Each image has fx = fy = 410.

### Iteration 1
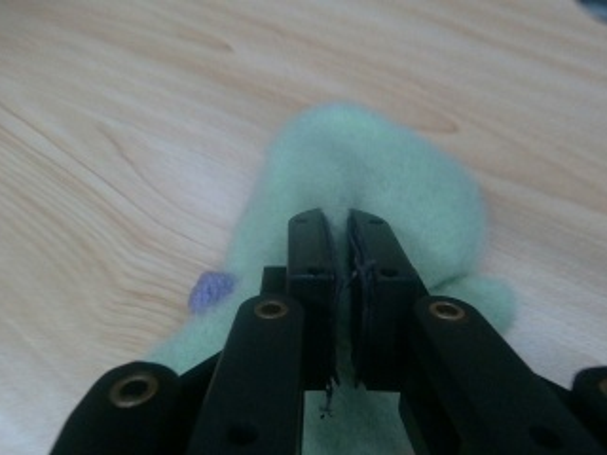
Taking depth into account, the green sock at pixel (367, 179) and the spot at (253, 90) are 6.5 cm apart.

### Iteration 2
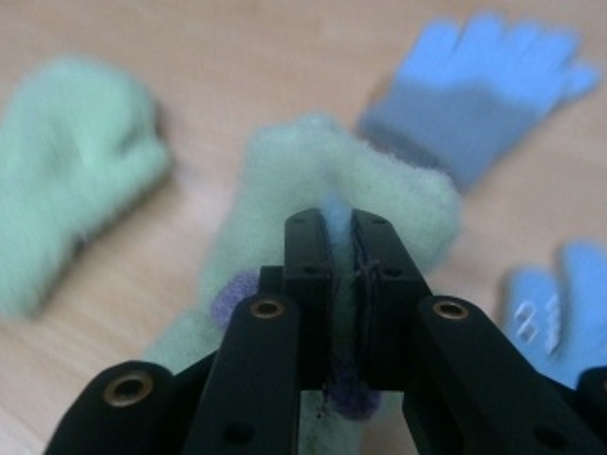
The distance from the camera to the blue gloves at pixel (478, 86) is 19.9 cm.
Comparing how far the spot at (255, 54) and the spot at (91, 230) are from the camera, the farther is the spot at (255, 54).
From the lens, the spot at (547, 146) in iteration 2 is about 19.7 cm away.

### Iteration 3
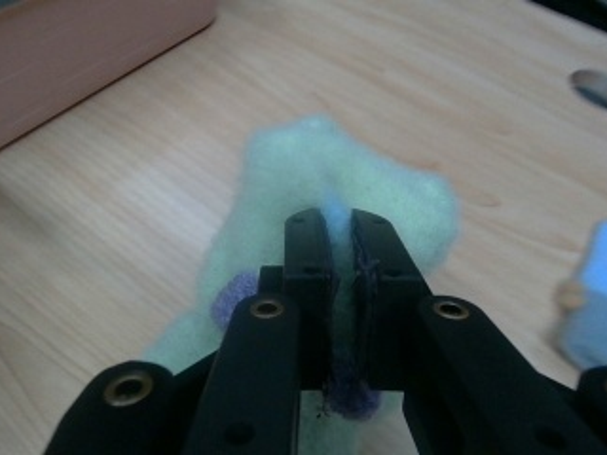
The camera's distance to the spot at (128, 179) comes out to 23.0 cm.
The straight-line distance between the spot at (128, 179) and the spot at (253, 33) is 16.1 cm.
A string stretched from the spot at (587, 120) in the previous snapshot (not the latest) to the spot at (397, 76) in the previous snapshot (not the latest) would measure 9.6 cm.

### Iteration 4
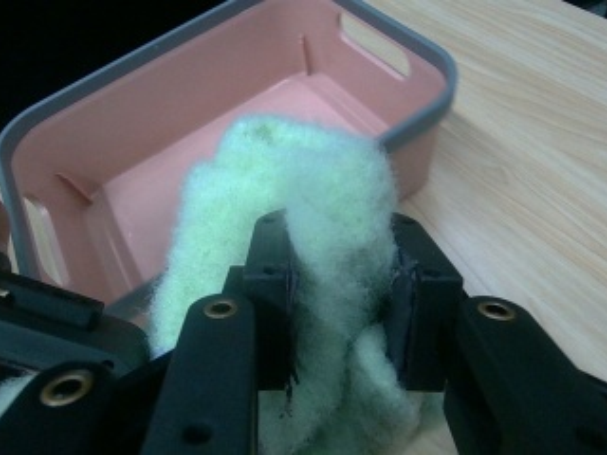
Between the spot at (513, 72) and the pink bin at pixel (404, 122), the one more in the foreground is the pink bin at pixel (404, 122).
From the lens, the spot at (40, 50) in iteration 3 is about 21.1 cm away.
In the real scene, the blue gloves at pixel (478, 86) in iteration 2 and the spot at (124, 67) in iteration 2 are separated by 18.4 cm, point to point.
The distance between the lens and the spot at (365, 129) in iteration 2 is 18.3 cm.
